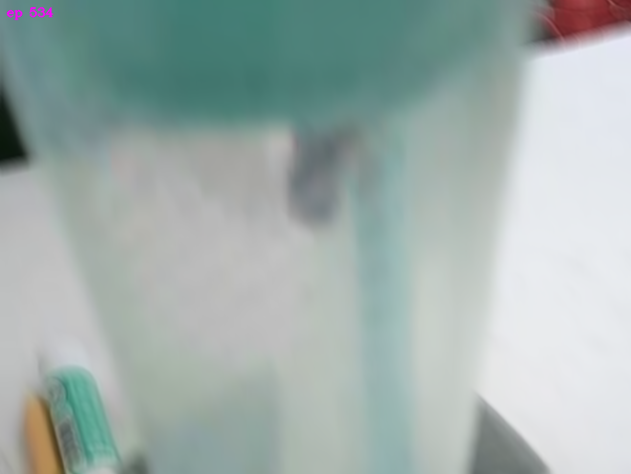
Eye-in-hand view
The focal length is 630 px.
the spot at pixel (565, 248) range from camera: 32.8 cm
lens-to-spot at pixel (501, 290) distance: 30.7 cm
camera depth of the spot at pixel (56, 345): 25.0 cm
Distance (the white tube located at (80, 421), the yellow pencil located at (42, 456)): 1.7 cm
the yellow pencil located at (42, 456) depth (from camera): 21.4 cm
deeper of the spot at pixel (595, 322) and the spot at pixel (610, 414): The spot at pixel (595, 322)
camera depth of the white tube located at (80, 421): 21.7 cm
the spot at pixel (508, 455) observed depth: 10.6 cm
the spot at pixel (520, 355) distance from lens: 26.9 cm
